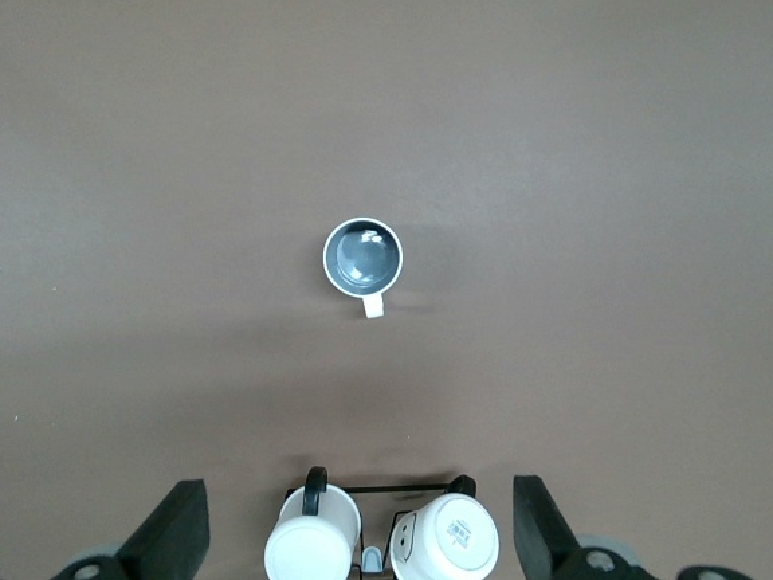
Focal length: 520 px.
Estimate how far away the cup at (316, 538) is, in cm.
52.0
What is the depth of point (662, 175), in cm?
62.1
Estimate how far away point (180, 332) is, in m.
0.642
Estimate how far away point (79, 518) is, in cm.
66.7
